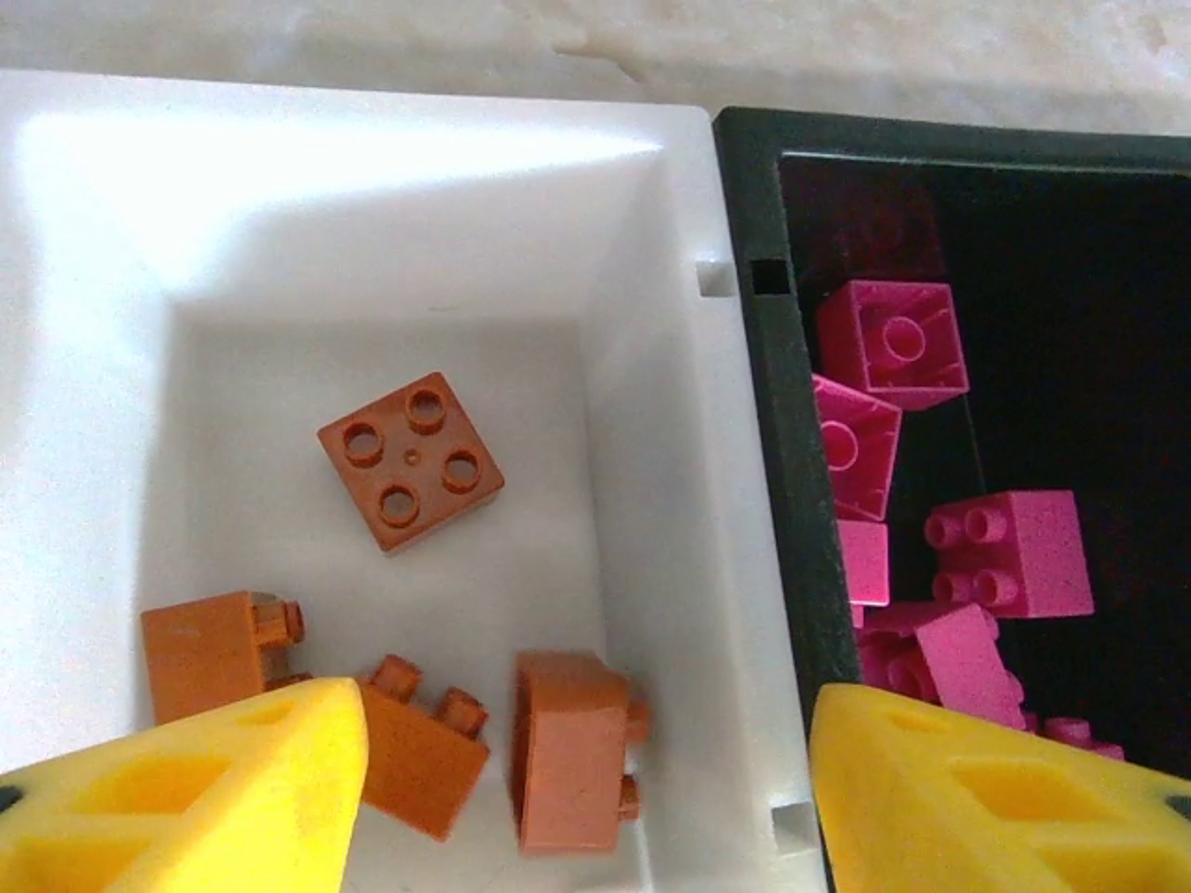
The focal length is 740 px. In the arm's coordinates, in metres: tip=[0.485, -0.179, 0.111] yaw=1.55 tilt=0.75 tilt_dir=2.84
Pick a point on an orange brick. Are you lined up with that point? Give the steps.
Orange brick: pixel (574, 746)
Where the gripper would land, going straight down: (499, 686)
Offset right in the image ≈ 0.011 m
Offset up in the image ≈ -0.011 m
Image right, in the arm's axes = (cos(yaw), sin(yaw)) = (cos(1.55), sin(1.55)) = (0.021, 1.000)
Image up, in the arm's axes = (-sin(yaw), cos(yaw)) = (-1.000, 0.021)
Move = offset right × image right + offset up × image up = 0.011 × (0.021, 1.000) + (-0.011) × (-1.000, 0.021) = (0.011, 0.011) m
Goal = tip + move = (0.485, -0.179) + (0.011, 0.011) = (0.496, -0.168) m
Distance to move = √(0.011² + 0.011²) = 0.016 m
Lined up (within 0.02 m)? 0.016 < 0.02, so yes
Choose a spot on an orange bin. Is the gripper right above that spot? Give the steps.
Orange bin: pixel (374, 224)
Where the gripper would land, going straight down: (499, 686)
Offset right in the image ≈ -0.035 m
Offset up in the image ≈ 0.089 m
Image right, in the arm's axes = (cos(yaw), sin(yaw)) = (cos(1.55), sin(1.55)) = (0.021, 1.000)
Image up, in the arm's axes = (-sin(yaw), cos(yaw)) = (-1.000, 0.021)
Move = offset right × image right + offset up × image up = -0.035 × (0.021, 1.000) + 0.089 × (-1.000, 0.021) = (-0.090, -0.033) m
Goal = tip + move = (0.485, -0.179) + (-0.090, -0.033) = (0.395, -0.212) m
Distance to move = √((-0.090)² + (-0.033)²) = 0.096 m
Lined up (within 0.02 m)? 0.096 ≥ 0.02, so no
